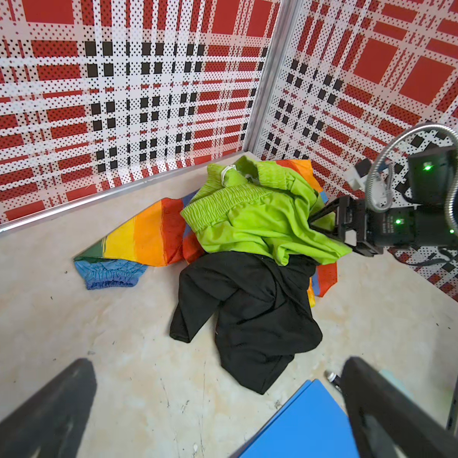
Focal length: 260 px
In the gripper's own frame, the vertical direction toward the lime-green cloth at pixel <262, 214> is down.
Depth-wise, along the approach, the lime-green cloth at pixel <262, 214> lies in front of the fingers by 35.1 cm.
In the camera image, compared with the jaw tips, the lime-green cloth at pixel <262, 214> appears higher.
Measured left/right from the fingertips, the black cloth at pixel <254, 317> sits 6.9 cm to the right.
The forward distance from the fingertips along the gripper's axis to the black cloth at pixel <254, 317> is 25.3 cm.
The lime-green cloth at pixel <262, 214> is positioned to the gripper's right.
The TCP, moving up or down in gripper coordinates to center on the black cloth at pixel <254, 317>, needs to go 22.7 cm down.
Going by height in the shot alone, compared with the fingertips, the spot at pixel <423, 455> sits lower.
